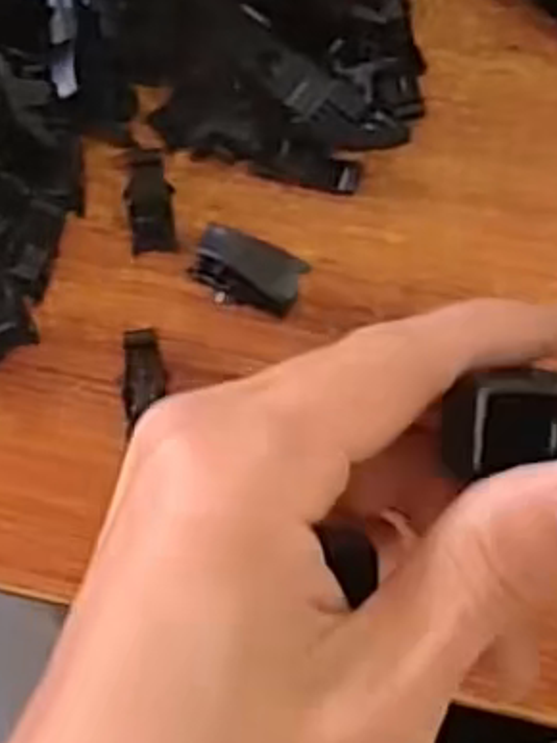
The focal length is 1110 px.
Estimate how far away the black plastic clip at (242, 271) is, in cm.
27.3
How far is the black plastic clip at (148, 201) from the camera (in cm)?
28.3
